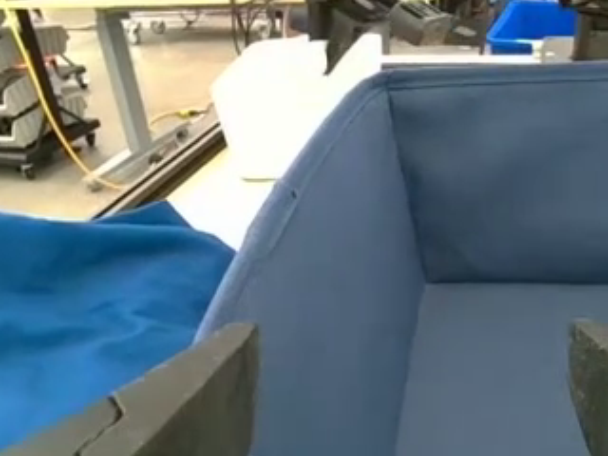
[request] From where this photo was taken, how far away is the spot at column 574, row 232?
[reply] The distance between the lens and the spot at column 574, row 232 is 0.335 m.
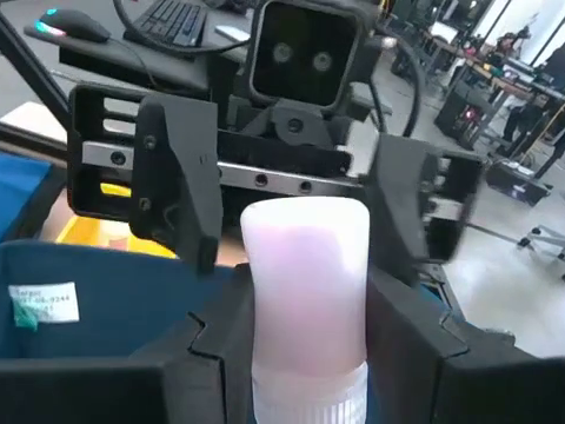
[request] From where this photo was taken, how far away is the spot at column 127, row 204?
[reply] The distance between the lens and the spot at column 127, row 204 is 0.159 m.
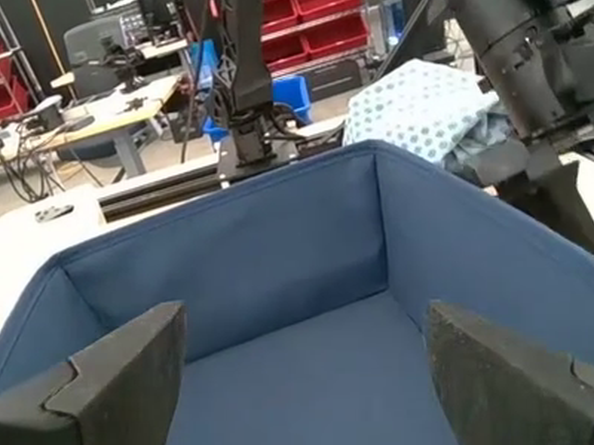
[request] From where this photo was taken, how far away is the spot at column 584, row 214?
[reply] The distance between the lens and the spot at column 584, row 214 is 0.312 m.
